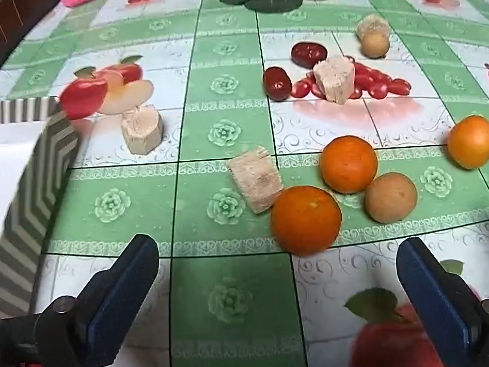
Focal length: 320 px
From the camera's view, to reach the brown fruit at pixel column 391, row 196, which way must the orange at pixel column 305, row 217 travel horizontally?

Right.

Is the orange at pixel column 305, row 217 under 70 millimeters across? Write 1 for yes and 0 for no.

1

Please say whether the brown fruit at pixel column 391, row 196 is too wide for gripper fingers that open to 17 millimeters. Write 1 for yes and 0 for no.

1

